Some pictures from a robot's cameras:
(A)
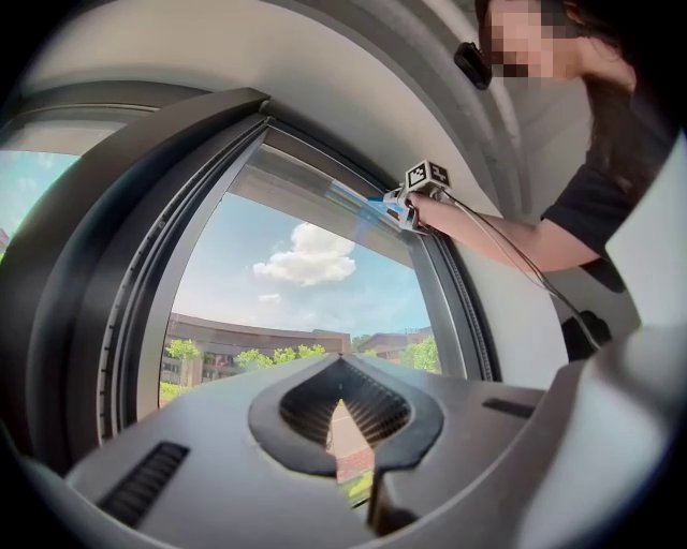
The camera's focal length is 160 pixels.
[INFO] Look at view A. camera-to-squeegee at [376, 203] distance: 50.5 centimeters.
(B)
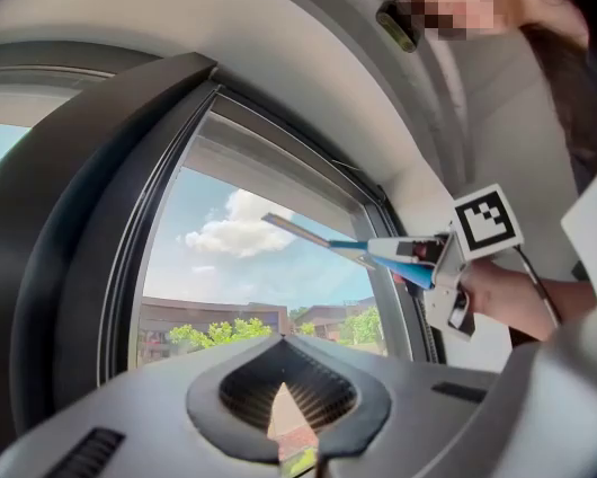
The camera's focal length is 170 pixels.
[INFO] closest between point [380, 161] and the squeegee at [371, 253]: The squeegee at [371, 253].
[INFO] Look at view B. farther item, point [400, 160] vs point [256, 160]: Point [400, 160].
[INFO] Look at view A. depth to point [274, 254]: 37.8 centimeters.
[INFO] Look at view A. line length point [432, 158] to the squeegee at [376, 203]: 30.2 centimeters.
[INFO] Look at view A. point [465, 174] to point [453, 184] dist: 6.7 centimeters.
